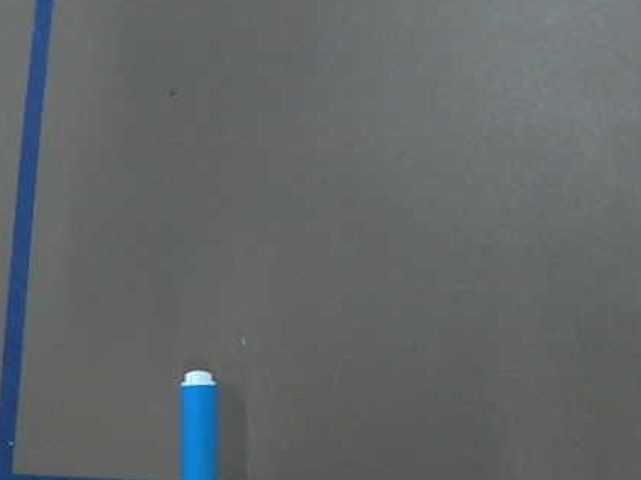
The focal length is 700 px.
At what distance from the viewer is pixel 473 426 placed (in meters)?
0.283

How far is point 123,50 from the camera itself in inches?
13.67

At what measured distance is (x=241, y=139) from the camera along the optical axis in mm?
327

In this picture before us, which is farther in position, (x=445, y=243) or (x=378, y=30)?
(x=378, y=30)

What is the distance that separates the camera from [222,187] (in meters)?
0.322

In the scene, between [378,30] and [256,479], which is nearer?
[256,479]

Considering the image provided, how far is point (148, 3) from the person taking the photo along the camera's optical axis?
35.1cm

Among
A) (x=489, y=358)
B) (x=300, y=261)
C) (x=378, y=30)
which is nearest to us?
(x=489, y=358)

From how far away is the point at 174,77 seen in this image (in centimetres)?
33.9

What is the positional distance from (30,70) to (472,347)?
10.10 inches

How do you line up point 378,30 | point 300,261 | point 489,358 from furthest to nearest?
point 378,30
point 300,261
point 489,358

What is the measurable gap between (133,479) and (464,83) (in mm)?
227

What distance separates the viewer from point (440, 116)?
316mm

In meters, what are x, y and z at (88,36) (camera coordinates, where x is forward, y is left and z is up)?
(0.352, 0.118, 0.104)

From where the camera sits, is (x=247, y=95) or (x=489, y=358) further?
(x=247, y=95)

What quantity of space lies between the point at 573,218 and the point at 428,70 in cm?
9.0

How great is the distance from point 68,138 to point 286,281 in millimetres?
134

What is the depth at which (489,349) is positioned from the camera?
289 mm

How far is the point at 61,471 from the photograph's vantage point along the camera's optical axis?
0.301m

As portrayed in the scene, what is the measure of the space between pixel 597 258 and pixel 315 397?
12.8 cm

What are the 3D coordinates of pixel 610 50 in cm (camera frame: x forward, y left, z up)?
(31.2, -12.2, 8.0)

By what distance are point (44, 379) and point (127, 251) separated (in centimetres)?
7.1

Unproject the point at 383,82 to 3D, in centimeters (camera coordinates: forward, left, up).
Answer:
(32.3, -2.8, 7.1)
